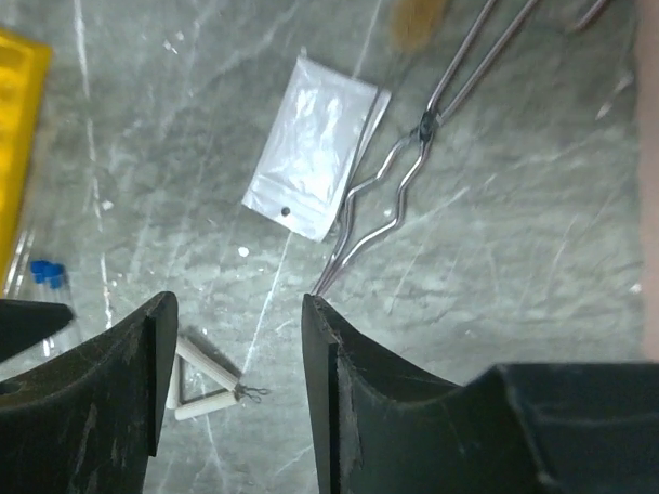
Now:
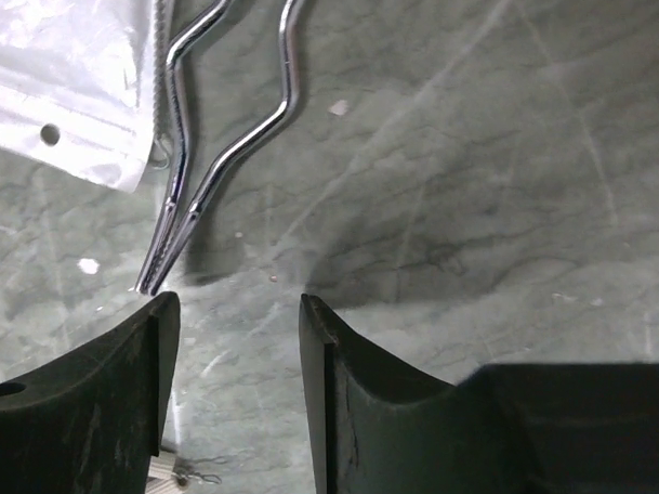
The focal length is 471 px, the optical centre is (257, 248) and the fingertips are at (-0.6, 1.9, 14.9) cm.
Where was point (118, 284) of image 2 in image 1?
[253, 265]
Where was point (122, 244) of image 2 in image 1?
[266, 245]
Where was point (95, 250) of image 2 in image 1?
[250, 244]
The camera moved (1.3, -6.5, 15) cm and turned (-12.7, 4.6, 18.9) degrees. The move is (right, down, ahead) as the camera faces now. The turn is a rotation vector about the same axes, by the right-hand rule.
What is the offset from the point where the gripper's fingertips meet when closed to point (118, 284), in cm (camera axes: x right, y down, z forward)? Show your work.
Same point in image 1: (253, 265)
Lens distortion: small
With the camera's turn undone = (253, 265) rotated by (12.7, -4.6, -18.9) degrees = (204, 168)
Parallax in y = 168 − 284 = -116 px
Pixels from centre = 168 − 248 = -80 px
Depth = (focal length × move down − pixels from centre × move ahead) / parallax = (471 × (-6.5) − (-80) × 15) / (-116) = (-3061.5 − (-1200)) / (-116) = -1861.5 / (-116) = 16.0 cm
Right of the camera = (x − centre x) × depth / focal length = (118 − 257) × 16.0 / 471 = -4.7 cm
Down from the camera = (y − centre y) × depth / focal length = (284 − 248) × 16.0 / 471 = 1.2 cm
From the fingertips = (right, down, depth) − fingertips = (-4.7, 1.2, 16.0) − (-0.6, 1.9, 14.9) = (-4.1, -0.7, 1.1) cm
Between the fingers? maybe
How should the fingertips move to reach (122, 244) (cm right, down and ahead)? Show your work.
Same point in image 1: (266, 245)
Lens distortion: small
With the camera's turn undone = (266, 245) rotated by (12.7, -4.6, -18.9) degrees = (209, 144)
Parallax in y = 144 − 244 = -100 px
Pixels from centre = 144 − 248 = -104 px
Depth = (focal length × move down − pixels from centre × move ahead) / parallax = (471 × (-6.5) − (-104) × 15) / (-100) = (-3061.5 − (-1560)) / (-100) = -1501.5 / (-100) = 15.0 cm
Right of the camera = (x − centre x) × depth / focal length = (122 − 257) × 15.0 / 471 = -4.3 cm
Down from the camera = (y − centre y) × depth / focal length = (244 − 248) × 15.0 / 471 = -0.1 cm
From the fingertips = (right, down, depth) − fingertips = (-4.3, -0.1, 15.0) − (-0.6, 1.9, 14.9) = (-3.7, -2.0, 0.1) cm
Between the fingers? no
